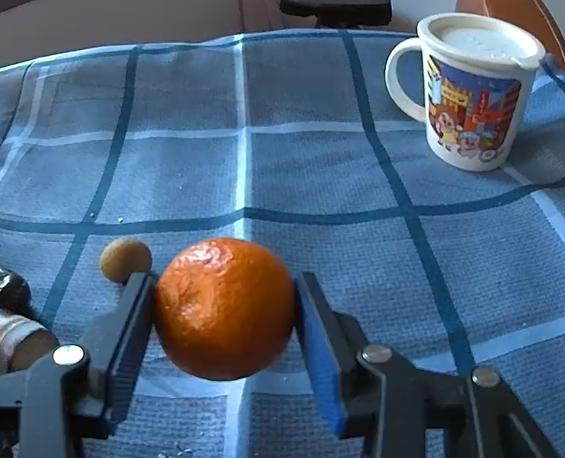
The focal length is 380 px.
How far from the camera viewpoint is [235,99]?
1.007ft

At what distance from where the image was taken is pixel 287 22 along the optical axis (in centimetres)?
217.5

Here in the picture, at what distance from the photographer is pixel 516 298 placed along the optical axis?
0.175 meters

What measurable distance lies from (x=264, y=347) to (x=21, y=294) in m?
0.136

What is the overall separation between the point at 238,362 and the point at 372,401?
4.1 centimetres

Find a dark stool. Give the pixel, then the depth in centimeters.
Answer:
[335, 5], 166.1 centimeters

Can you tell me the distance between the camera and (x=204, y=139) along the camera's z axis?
29.0cm

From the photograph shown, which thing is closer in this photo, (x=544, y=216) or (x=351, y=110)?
(x=544, y=216)

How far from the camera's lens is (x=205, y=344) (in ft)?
0.327

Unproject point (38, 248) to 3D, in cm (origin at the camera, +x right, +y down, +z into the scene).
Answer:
(-15.4, 1.6, 20.5)

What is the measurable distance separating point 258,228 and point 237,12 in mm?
2328

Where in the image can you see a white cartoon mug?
[473,97]

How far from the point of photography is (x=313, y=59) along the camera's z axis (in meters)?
0.312

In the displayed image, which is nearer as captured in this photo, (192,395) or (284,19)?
(192,395)

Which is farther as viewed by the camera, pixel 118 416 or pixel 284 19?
pixel 284 19

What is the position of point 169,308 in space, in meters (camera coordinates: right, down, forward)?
(-0.033, 0.024, 0.106)

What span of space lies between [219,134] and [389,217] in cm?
15.2

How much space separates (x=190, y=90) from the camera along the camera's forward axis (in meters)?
0.308

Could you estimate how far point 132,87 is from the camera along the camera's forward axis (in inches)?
12.11
